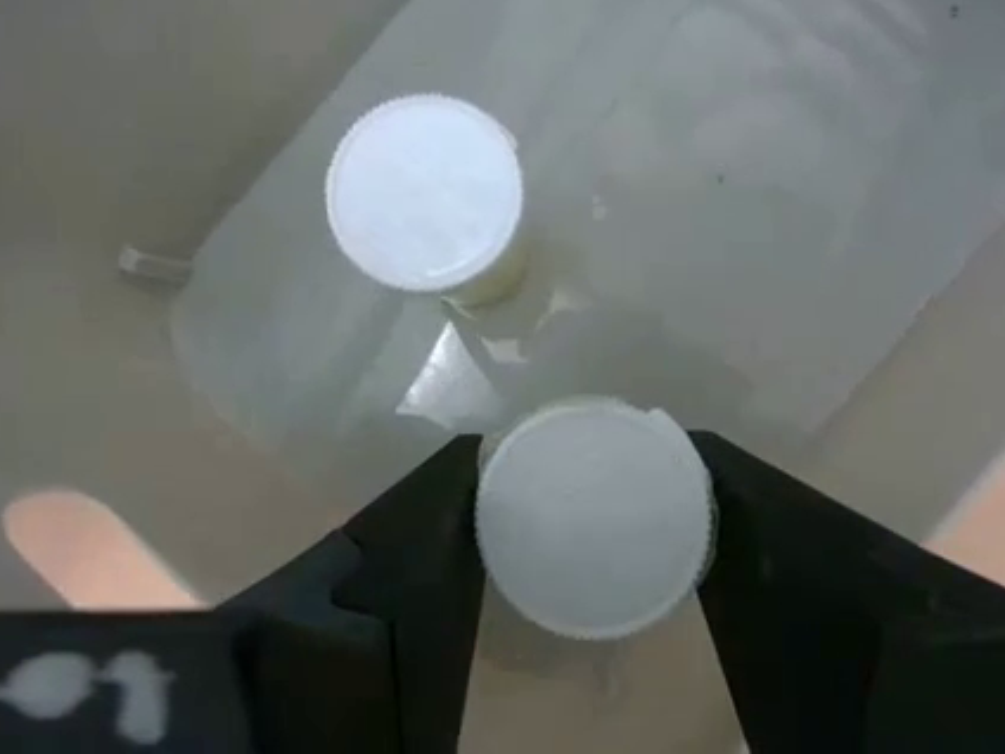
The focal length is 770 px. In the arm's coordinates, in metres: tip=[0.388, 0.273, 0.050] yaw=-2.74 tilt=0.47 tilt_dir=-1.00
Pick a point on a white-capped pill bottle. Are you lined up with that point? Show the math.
White-capped pill bottle: pixel (596, 518)
Spot straight below the gripper: (593, 469)
Error right in the picture ≈ 0.000 m
Error up in the picture ≈ -0.004 m
Picture right, in the arm's axes = (cos(yaw), sin(yaw)) = (cos(-2.74), sin(-2.74)) = (-0.920, -0.391)
Picture up, in the arm's axes = (-sin(yaw), cos(yaw)) = (0.391, -0.920)
Move = error right * picture right + error up * picture up = 0.000 * (-0.920, -0.391) + (-0.004) * (0.391, -0.920) = (-0.002, 0.004) m
Target = tip + move = (0.388, 0.273) + (-0.002, 0.004) = (0.386, 0.277) m
Distance to move = sqrt((-0.002)^2 + 0.004^2) = 0.004 m
Lined up (within 0.02 m)? 0.004 < 0.02, so yes
